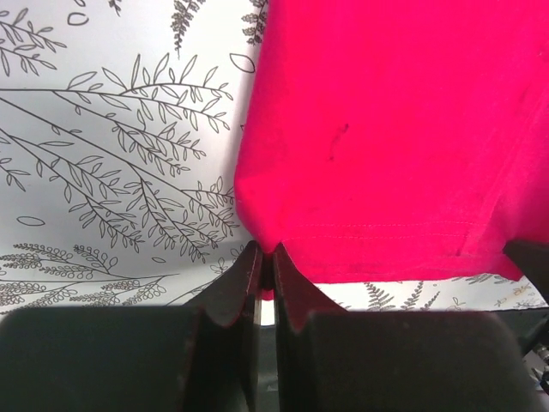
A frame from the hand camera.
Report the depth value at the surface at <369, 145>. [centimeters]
It's roughly 13.1 centimeters from the lens.
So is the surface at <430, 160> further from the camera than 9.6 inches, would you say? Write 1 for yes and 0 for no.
0
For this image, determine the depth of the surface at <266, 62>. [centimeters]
The camera is 10.5 centimeters from the surface at <266, 62>.
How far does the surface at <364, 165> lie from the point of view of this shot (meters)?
Depth: 0.135 meters.
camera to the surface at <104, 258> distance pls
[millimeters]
About 132 millimeters.
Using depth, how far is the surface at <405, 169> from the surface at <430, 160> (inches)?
Looks like 0.5 inches.
